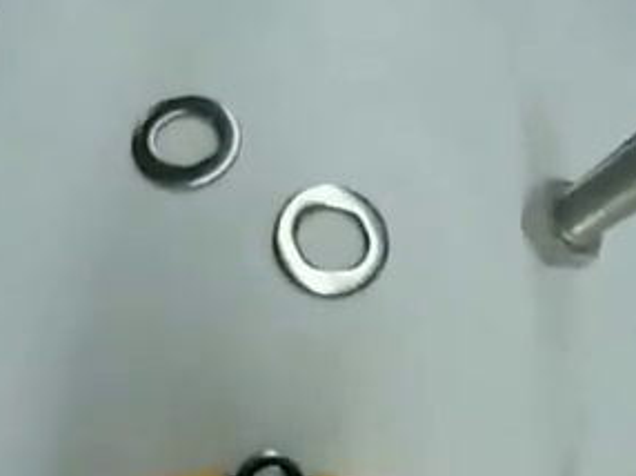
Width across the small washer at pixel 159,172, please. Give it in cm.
About 3.6 cm across.
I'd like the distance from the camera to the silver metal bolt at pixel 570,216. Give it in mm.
Roughly 127 mm.
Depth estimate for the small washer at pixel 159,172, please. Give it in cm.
About 14.7 cm from the camera.
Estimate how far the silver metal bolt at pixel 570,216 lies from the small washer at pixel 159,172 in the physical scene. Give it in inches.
The distance is about 5.3 in.
